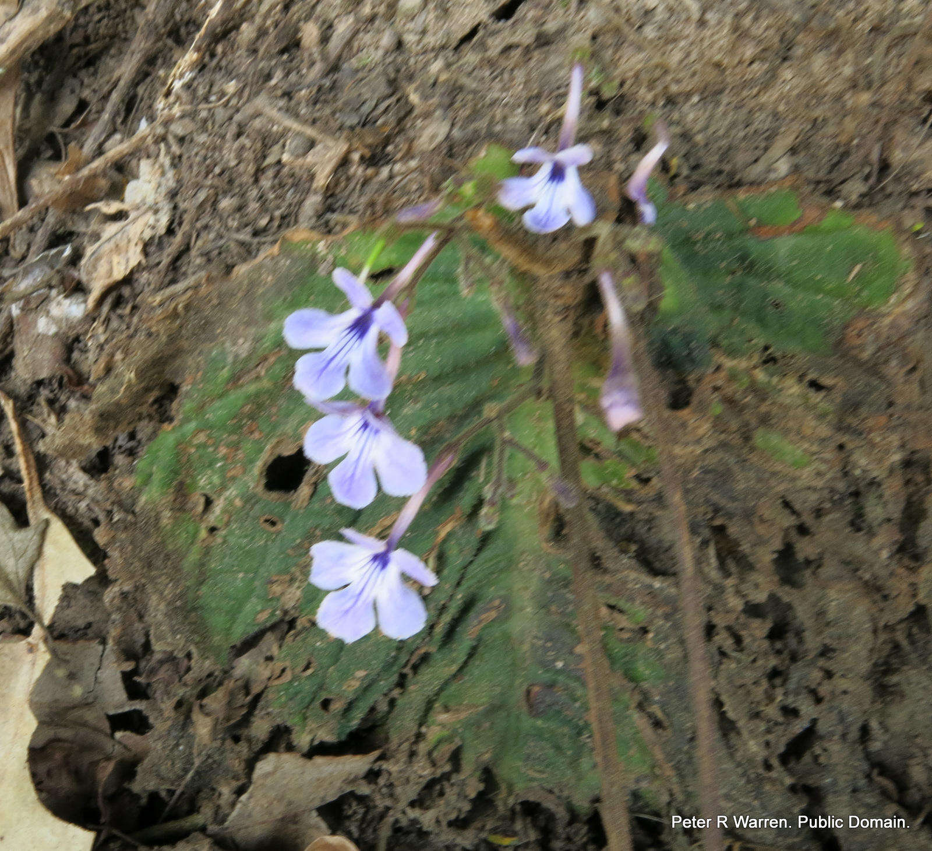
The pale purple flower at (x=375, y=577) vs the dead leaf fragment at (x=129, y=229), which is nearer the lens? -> the pale purple flower
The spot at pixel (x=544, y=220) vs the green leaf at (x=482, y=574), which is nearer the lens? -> the spot at pixel (x=544, y=220)
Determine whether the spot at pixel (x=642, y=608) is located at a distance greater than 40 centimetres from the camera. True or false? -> false
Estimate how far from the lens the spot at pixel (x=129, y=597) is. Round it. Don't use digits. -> twenty-three centimetres
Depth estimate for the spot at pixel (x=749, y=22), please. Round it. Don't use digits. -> twenty centimetres
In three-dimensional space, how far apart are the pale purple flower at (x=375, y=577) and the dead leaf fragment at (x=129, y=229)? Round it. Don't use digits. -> nine centimetres
